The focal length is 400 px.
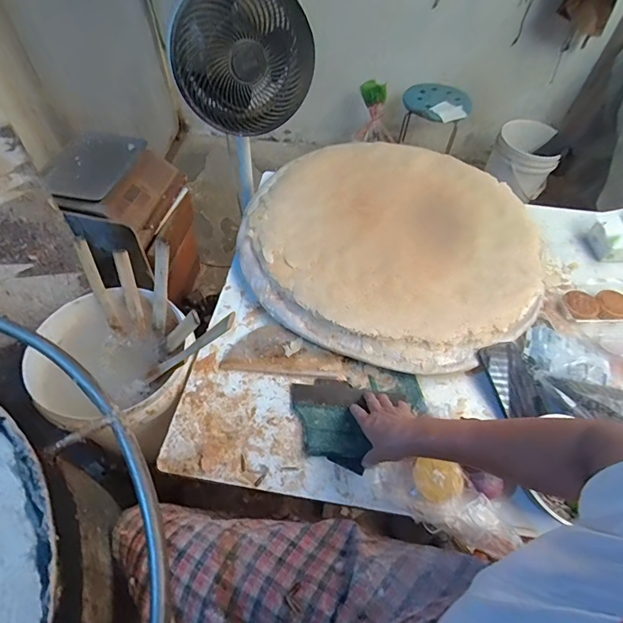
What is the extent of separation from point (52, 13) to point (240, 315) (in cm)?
150.8

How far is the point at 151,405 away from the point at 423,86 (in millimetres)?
1920

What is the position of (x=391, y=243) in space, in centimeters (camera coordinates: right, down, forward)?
(17.3, -14.6, 85.0)

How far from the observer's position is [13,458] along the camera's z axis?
44.0 cm

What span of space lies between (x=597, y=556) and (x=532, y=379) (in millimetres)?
546

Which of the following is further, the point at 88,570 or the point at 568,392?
the point at 568,392

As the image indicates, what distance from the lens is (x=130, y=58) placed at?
67.73 inches

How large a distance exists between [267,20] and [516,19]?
145.0cm

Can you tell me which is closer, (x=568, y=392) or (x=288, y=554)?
(x=288, y=554)

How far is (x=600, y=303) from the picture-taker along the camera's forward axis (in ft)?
2.664

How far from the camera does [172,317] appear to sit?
2.744 feet

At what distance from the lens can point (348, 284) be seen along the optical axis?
787 millimetres

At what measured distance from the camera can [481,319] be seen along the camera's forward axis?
746mm

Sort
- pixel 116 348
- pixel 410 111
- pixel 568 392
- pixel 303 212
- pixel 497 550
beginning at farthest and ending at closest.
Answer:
pixel 410 111
pixel 303 212
pixel 116 348
pixel 568 392
pixel 497 550

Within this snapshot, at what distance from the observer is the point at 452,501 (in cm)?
56.9

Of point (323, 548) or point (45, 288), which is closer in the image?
point (323, 548)

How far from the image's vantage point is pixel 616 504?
266 millimetres

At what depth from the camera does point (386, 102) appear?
1.915 m

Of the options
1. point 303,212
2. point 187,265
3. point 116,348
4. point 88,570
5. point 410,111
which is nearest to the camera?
point 88,570

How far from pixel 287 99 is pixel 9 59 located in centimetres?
90.8

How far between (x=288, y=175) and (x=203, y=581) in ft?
2.731

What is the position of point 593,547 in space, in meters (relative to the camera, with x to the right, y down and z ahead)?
(0.172, 0.144, 0.241)

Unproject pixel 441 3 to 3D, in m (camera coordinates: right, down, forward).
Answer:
(0.572, -1.357, 1.743)
